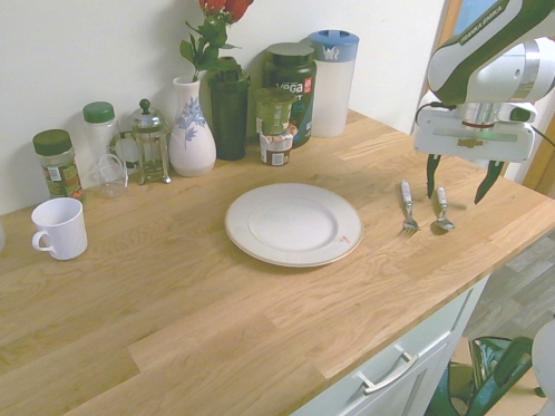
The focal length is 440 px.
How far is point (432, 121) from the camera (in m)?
0.810
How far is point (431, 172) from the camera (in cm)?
86.5
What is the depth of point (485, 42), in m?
0.561
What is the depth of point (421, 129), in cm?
82.4
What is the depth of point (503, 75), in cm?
63.1
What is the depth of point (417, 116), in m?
0.829
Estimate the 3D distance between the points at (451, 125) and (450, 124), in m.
0.003
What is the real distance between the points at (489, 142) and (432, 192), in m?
0.138
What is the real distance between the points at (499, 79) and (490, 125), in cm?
16.2
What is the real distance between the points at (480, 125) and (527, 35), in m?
0.279
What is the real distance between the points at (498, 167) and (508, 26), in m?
0.369
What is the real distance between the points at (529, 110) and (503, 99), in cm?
11.9
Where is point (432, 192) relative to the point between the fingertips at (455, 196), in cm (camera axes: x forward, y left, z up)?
-0.1, 4.6, 0.9
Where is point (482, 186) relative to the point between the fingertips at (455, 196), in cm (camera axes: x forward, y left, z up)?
-3.5, -3.4, 1.7
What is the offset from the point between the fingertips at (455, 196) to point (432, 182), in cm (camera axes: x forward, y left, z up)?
-1.2, 5.1, 2.8
